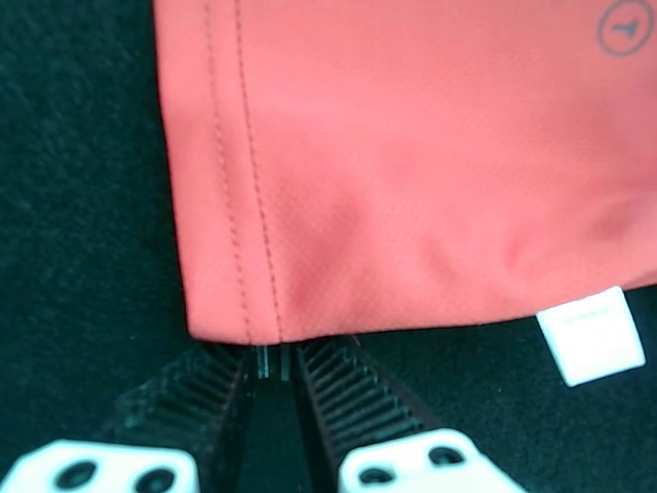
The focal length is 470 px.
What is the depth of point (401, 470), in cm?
7.2
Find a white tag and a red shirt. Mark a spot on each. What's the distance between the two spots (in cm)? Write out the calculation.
White tag: at (590, 335), depth ≈ 12.3 cm
Red shirt: at (412, 153), depth ≈ 11.1 cm
Difference across the image ≈ 6.7 cm
Depth difference = 12.3 - 11.1 = 1.2 cm
Total distance = sqrt(difference across the image^2 + depth difference^2) = sqrt(6.7^2 + 1.2^2) = 6.8 cm
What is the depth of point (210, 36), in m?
0.10
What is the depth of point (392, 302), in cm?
10.9
